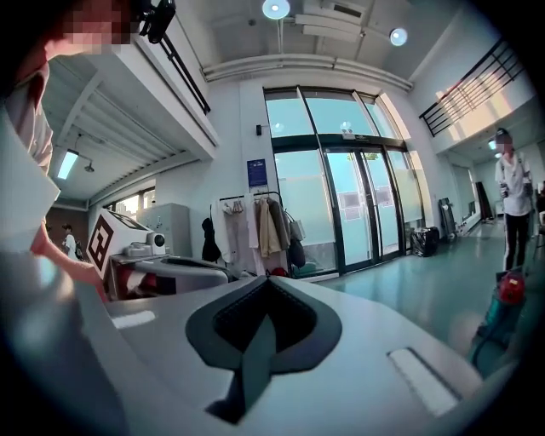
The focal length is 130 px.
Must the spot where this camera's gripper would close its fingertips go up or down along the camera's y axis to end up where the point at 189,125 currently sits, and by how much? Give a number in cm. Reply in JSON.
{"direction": "up", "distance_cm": 124.2}

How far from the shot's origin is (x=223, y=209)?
174.8 centimetres

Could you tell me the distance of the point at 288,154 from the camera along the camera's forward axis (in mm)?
2365

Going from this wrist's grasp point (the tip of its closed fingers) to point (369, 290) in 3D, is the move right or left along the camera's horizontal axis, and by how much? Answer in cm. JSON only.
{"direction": "right", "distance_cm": 137.5}

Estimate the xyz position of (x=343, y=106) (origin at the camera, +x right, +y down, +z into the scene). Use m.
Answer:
(1.860, -2.698, 2.446)

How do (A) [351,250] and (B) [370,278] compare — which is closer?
(B) [370,278]

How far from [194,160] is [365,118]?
13.428 ft

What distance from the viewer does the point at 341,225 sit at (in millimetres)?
2158

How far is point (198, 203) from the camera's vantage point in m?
2.092

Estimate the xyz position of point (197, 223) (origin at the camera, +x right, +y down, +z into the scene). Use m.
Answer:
(-1.231, 0.166, 2.061)

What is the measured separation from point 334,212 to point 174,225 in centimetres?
263.1

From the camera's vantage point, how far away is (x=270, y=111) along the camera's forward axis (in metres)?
2.419

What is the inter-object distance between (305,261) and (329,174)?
1.646m

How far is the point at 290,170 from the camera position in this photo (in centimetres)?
233.4

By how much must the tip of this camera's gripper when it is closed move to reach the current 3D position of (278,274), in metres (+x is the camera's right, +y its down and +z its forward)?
(0.126, 0.741, 1.492)

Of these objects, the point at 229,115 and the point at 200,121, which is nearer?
the point at 200,121

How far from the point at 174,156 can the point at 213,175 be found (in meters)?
1.009

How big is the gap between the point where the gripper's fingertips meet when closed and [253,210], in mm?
1500

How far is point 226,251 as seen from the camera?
1565mm

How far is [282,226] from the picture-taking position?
1.518 meters

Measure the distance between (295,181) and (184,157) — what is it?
2.154 metres

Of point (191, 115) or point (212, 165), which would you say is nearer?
point (191, 115)

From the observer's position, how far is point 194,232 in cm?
205.1

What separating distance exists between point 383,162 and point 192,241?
4.208 m

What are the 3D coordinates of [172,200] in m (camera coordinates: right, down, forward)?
(-1.854, -0.254, 2.131)
